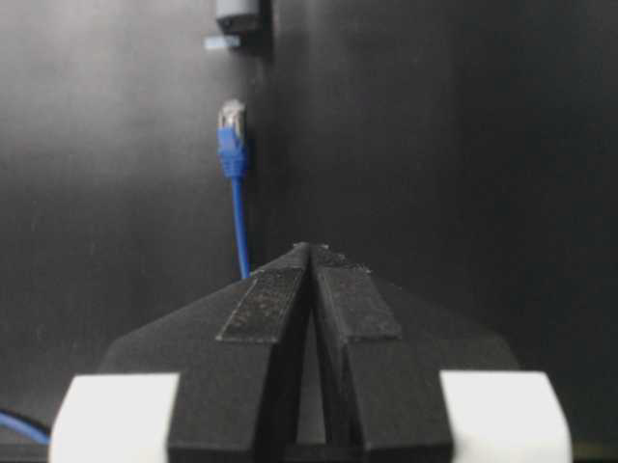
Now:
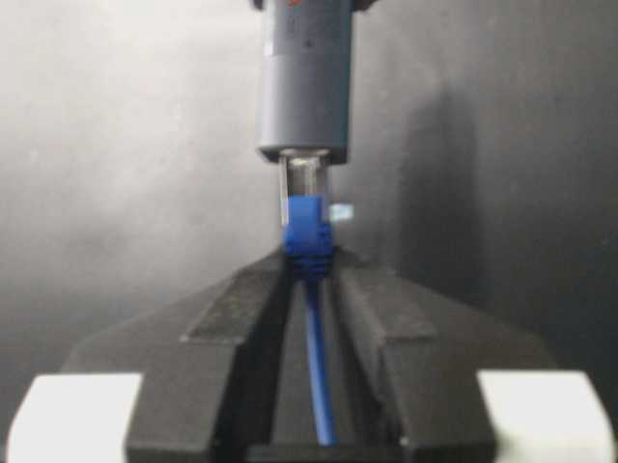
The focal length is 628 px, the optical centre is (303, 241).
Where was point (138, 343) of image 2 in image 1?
on the gripper
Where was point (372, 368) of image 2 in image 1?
on the gripper
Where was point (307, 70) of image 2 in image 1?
out of view
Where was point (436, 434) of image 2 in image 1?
on the gripper
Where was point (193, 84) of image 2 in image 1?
out of view
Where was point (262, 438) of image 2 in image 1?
on the gripper
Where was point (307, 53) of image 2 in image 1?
out of view
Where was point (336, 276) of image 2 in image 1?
on the gripper
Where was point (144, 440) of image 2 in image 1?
on the gripper
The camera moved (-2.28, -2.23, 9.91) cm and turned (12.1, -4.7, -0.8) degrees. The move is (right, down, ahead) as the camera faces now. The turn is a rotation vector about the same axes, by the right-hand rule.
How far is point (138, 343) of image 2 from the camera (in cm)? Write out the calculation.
Match in image 1: it moves with the camera, so can't triangulate
Depth: about 8.4 cm
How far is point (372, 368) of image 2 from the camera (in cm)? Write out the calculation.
Match in image 1: it moves with the camera, so can't triangulate
Depth: about 10.6 cm
